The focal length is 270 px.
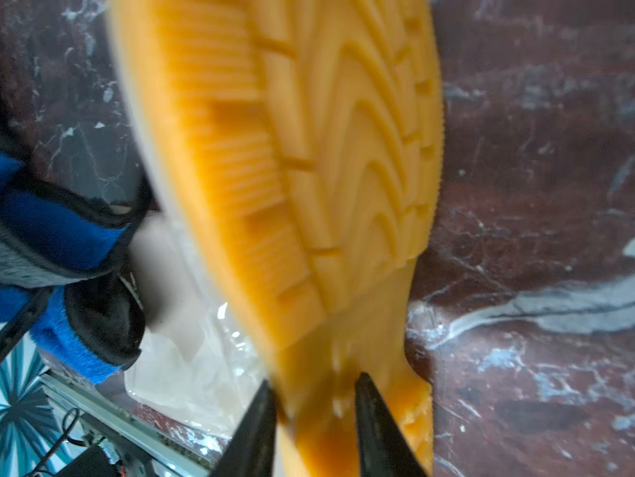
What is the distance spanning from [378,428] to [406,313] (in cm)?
5.9

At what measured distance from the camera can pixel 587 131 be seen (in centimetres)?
8.0

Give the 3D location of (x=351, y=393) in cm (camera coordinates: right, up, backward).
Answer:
(1.1, -5.0, -9.2)

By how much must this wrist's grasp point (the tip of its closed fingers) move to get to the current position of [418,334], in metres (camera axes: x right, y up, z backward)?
(0.046, 0.009, -0.028)

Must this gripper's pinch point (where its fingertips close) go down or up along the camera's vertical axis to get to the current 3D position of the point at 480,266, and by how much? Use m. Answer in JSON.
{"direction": "up", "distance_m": 0.039}

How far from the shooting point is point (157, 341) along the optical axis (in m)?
0.241

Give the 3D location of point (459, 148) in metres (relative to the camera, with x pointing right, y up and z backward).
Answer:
(0.051, 0.030, -0.096)

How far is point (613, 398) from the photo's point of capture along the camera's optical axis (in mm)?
95

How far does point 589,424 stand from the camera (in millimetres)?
101

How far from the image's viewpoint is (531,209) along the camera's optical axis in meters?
0.091

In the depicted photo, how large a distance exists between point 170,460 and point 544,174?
43.4cm

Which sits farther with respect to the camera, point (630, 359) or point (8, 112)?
point (8, 112)

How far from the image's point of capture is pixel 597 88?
0.251ft

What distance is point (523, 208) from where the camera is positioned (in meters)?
0.092

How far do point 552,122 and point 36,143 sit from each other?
39.9 centimetres

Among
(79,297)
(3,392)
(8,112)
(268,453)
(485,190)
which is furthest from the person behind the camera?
(3,392)

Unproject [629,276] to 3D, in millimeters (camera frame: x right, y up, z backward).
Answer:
(97, -11, -84)

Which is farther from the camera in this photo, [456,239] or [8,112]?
[8,112]

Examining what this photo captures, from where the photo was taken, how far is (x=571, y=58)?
0.253ft

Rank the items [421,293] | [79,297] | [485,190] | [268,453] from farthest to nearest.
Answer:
1. [79,297]
2. [421,293]
3. [485,190]
4. [268,453]

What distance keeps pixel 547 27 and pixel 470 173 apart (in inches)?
1.66

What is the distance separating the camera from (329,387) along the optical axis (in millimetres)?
86

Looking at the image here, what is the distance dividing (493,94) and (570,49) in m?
0.020

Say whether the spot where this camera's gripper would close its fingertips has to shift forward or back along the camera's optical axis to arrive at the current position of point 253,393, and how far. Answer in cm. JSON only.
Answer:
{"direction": "forward", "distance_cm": 9.8}

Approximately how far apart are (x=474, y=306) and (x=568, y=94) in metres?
0.072

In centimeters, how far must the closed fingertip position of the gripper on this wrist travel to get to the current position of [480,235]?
7.9

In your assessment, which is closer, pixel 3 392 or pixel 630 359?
pixel 630 359
